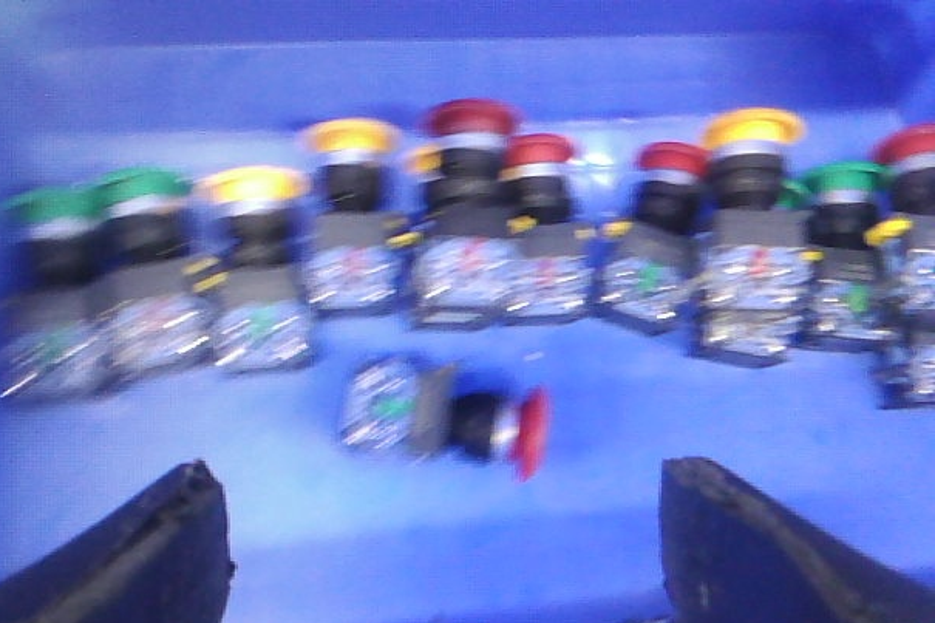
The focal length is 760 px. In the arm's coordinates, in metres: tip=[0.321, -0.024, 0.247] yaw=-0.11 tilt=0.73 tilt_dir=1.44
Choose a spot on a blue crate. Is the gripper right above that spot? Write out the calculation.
Blue crate: pixel (418, 602)
Where the gripper would land: (413, 607)
Offset right in the image ≈ 0.001 m
Offset up in the image ≈ 0.002 m
Image right, in the arm's axes = (cos(yaw), sin(yaw)) = (cos(-0.11), sin(-0.11)) = (0.994, -0.110)
Image up, in the arm's axes = (-sin(yaw), cos(yaw)) = (0.110, 0.994)
Move = offset right × image right + offset up × image up = 0.001 × (0.994, -0.110) + 0.002 × (0.110, 0.994) = (0.001, 0.002) m
Goal = tip + move = (0.321, -0.024) + (0.001, 0.002) = (0.322, -0.022) m
Distance to move = √(0.001² + 0.002²) = 0.002 m
Lined up (within 0.02 m)? 0.002 < 0.02, so yes
